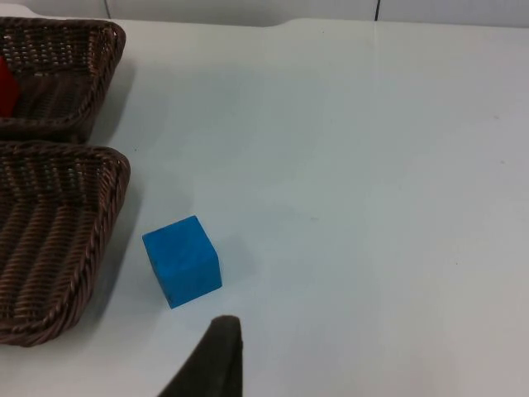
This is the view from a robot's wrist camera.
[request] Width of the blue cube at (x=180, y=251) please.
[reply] 5.1 cm
